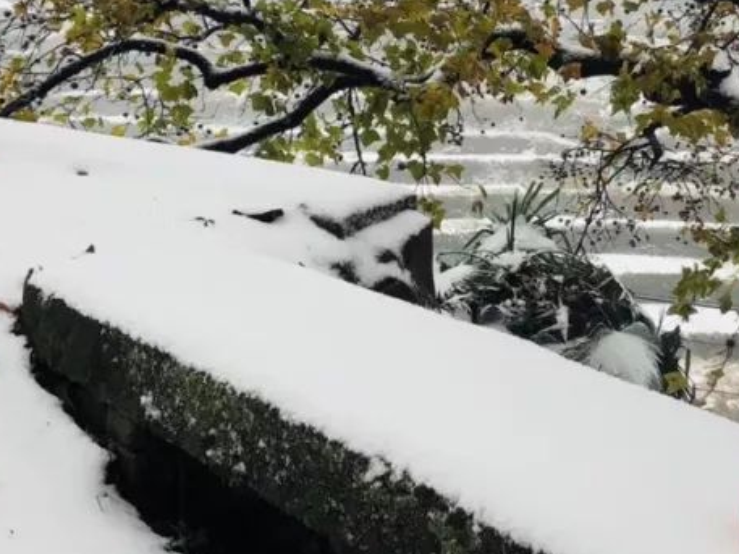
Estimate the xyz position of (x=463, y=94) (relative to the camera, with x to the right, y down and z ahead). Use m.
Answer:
(0.48, -0.94, 5.81)

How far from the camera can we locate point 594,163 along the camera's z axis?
9.25m

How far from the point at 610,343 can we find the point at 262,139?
4.19m

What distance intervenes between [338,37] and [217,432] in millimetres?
4554

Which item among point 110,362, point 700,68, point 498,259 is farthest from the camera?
point 498,259

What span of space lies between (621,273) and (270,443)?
137ft

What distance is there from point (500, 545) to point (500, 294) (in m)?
8.96

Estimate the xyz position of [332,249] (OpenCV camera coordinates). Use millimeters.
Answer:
(-103, -79, 3199)

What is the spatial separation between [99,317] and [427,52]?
4.17m

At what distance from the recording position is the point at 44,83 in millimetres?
7233

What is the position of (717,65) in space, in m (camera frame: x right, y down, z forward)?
(1.66, -1.01, 5.34)

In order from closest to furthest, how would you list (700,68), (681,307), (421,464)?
(421,464) → (681,307) → (700,68)

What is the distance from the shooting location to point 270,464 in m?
1.90

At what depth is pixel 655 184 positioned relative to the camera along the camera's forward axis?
9.26 metres

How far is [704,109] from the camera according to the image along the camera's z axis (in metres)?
5.29

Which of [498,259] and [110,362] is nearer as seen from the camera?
[110,362]

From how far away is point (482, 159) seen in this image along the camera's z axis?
192ft

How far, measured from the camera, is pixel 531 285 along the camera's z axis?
10555 mm

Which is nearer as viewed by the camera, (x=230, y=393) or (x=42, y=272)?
(x=230, y=393)

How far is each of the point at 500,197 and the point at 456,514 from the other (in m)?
46.0

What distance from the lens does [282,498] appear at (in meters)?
1.89

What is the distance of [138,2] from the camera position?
6.08m

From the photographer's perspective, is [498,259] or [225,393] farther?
[498,259]
